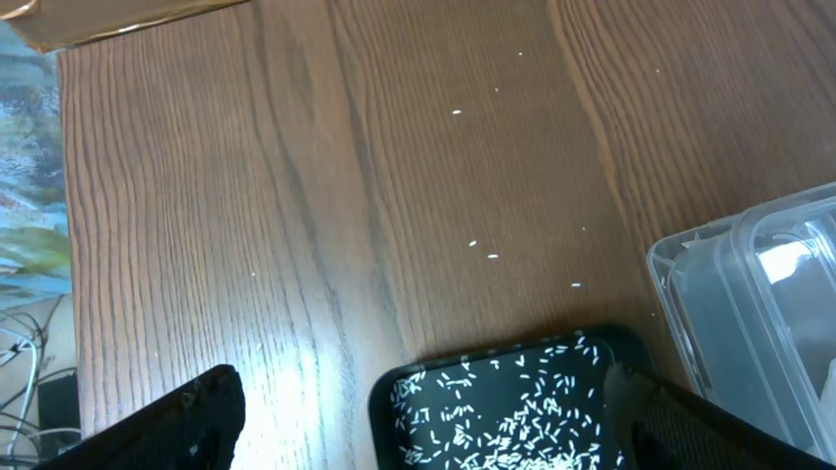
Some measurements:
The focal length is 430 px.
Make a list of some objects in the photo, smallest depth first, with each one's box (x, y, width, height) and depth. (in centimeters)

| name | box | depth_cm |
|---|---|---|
| clear plastic container | [648, 184, 188, 279] | 22.7 |
| black plastic tray | [370, 326, 283, 144] | 30.7 |

